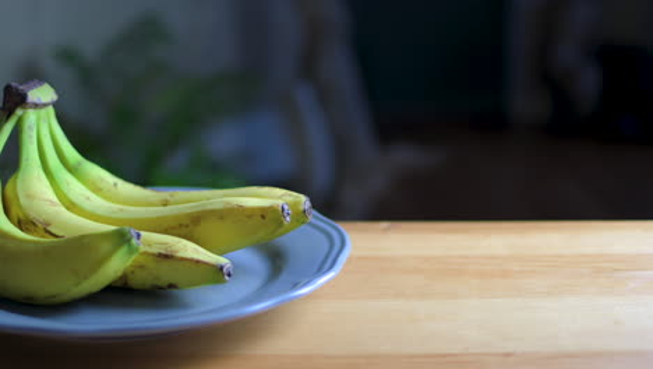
Of the blurred green plant and the banana located at (165, 199), the one in front from the camera's view is the banana.
